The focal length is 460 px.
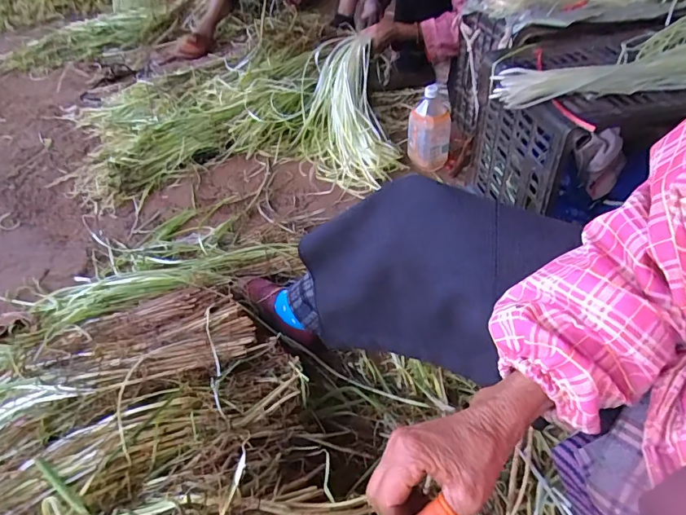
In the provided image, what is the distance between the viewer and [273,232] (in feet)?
3.163

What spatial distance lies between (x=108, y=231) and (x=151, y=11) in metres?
1.105

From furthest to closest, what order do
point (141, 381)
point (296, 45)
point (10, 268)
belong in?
1. point (296, 45)
2. point (10, 268)
3. point (141, 381)

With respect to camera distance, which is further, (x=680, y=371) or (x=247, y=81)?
(x=247, y=81)

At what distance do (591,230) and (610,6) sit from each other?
0.769m

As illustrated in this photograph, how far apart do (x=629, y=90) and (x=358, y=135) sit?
23.17 inches

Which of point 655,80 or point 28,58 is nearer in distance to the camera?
point 655,80

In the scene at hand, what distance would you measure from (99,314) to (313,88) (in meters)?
0.802

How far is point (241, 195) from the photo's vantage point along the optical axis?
3.565ft

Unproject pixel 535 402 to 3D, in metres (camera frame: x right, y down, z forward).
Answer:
(0.132, 0.100, 0.315)

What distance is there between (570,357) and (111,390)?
0.561m

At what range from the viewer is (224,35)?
1.637 m

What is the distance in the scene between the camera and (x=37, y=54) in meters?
1.494

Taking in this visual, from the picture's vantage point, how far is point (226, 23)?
165.0cm

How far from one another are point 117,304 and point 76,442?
28.5cm

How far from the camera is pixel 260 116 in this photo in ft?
3.923

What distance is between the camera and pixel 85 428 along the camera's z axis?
22.64 inches

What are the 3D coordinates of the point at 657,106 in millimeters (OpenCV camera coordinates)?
(470, -226, 687)

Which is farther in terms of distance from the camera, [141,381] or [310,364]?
[310,364]

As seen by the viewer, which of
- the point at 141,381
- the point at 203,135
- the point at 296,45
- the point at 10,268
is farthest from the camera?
the point at 296,45

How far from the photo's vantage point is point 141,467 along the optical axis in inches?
20.99

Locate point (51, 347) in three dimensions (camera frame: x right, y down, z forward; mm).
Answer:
(-445, 138, 703)

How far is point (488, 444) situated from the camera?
0.981ft
